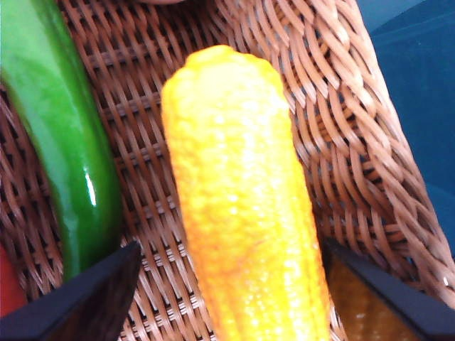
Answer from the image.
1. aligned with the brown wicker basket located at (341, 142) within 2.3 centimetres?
nope
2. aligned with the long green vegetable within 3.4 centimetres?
nope
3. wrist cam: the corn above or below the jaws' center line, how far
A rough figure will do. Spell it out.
three centimetres up
